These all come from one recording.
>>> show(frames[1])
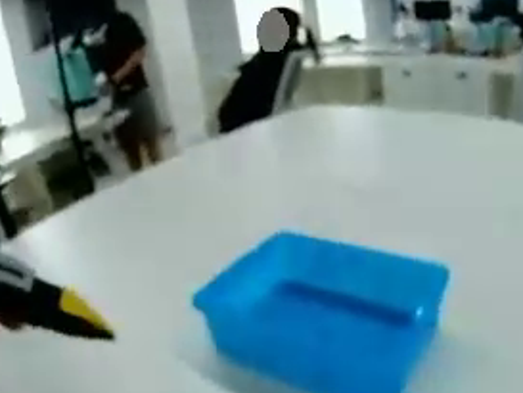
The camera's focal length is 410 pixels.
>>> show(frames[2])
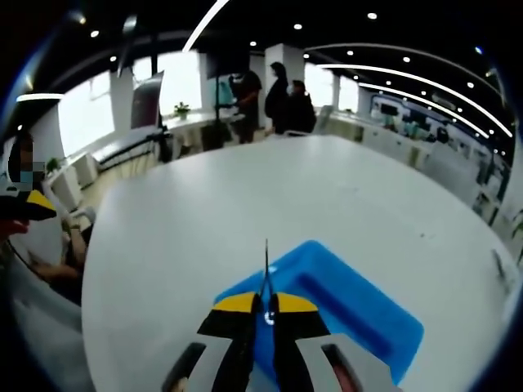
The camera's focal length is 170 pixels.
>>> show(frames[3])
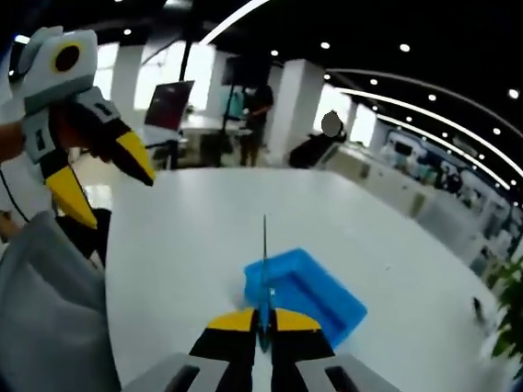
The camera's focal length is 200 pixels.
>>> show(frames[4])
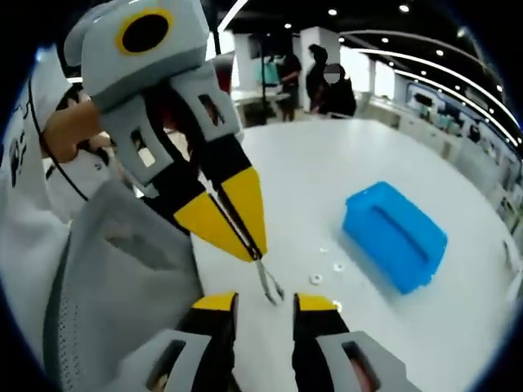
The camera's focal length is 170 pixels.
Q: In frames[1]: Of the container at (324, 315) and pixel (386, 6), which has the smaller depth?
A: The container at (324, 315)
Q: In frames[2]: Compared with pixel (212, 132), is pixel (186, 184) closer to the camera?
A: Yep
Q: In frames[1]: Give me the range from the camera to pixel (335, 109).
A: Around 1.20 m
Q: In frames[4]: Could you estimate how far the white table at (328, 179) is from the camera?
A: Around 0.36 m
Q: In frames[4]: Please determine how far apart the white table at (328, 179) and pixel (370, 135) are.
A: Around 0.51 m
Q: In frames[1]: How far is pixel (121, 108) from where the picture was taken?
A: Around 2.31 m
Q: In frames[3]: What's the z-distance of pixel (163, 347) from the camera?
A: Around 0.17 m
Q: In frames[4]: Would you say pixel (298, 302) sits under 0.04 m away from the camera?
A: Nope
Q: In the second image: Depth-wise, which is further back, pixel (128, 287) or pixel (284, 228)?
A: Pixel (284, 228)
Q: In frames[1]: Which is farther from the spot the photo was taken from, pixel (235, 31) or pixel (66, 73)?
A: Pixel (235, 31)
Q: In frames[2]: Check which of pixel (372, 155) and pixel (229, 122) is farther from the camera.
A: Pixel (229, 122)
